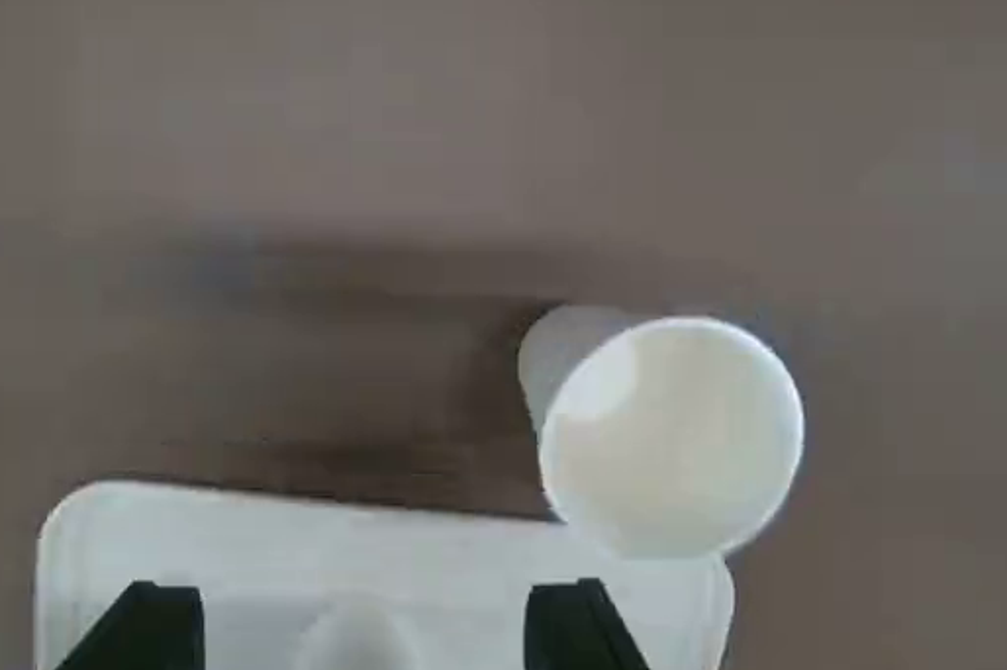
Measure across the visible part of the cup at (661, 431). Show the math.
Actual size ≈ 7.9 cm
Edges: (535, 431), (802, 431)
Size in pixels = 802 − 535 = 267 px
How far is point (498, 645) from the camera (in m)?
0.35
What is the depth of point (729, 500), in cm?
24.0
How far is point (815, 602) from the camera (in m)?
0.36
